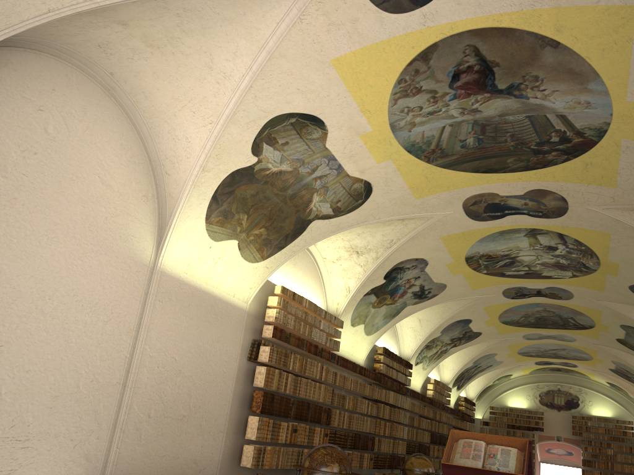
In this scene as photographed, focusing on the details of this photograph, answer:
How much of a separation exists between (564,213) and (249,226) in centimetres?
766

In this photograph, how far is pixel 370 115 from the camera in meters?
10.1

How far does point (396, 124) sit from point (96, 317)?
6.33 m

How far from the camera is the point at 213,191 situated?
10266 millimetres

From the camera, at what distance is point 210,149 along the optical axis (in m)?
9.53

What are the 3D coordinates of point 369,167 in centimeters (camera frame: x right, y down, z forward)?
(112, -172, 1162)

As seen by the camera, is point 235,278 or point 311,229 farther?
point 311,229

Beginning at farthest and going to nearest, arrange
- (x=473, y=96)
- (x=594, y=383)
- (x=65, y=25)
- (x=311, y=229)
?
1. (x=594, y=383)
2. (x=311, y=229)
3. (x=473, y=96)
4. (x=65, y=25)

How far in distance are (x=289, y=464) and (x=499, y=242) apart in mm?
8430

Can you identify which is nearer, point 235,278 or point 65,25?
point 65,25

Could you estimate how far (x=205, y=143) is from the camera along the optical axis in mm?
9457

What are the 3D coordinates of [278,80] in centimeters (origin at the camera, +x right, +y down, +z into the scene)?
(-62, -273, 888)

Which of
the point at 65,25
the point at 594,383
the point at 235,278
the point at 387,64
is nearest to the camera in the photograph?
the point at 65,25

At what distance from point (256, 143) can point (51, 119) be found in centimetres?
335

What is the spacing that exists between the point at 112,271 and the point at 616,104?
8.67 meters

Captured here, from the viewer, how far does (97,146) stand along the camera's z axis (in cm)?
890

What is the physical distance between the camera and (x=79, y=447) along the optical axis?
27.9ft

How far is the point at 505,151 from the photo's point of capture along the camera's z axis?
11.1 m

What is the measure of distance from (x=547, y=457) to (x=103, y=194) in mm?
37526

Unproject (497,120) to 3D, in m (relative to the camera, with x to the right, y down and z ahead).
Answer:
(3.35, -2.37, 10.17)

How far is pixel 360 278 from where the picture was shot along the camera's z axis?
53.0ft

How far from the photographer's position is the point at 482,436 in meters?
9.10

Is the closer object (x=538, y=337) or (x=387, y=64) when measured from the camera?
(x=387, y=64)
